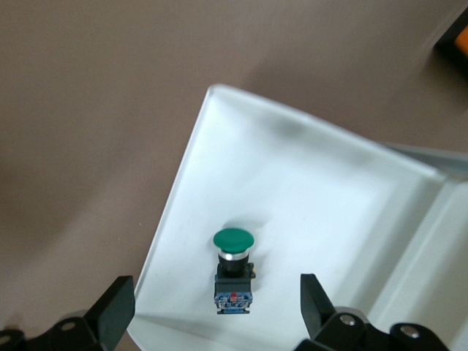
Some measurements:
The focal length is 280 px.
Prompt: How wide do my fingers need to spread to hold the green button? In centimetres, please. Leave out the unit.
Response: 3.7

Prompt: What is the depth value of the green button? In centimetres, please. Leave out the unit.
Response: 26.1

